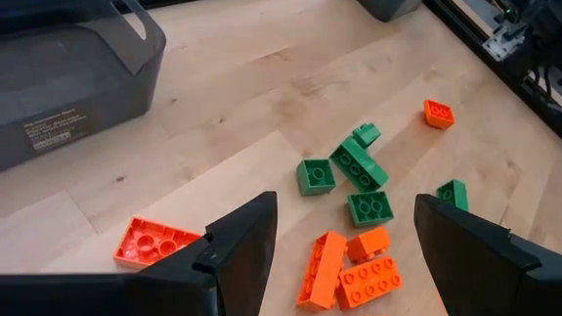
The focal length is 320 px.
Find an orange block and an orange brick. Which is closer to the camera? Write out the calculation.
Orange block: at (316, 297), depth ≈ 25.9 cm
Orange brick: at (367, 246), depth ≈ 30.1 cm
Comparison: 25.9 < 30.1
Closer to the camera: orange block
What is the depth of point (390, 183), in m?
0.395
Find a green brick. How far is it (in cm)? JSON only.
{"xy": [369, 207], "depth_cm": 33.7}
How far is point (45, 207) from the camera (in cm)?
23.8
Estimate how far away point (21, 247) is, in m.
0.222
